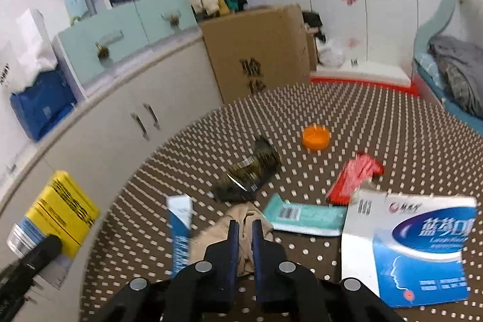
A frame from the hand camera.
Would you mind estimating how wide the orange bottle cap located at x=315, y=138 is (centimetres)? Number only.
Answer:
3.1
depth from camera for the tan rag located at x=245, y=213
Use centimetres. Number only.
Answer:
16.9
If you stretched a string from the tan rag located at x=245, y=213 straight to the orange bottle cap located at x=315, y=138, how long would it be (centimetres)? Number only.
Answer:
11.3
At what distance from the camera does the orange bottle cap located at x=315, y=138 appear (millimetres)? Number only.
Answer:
215
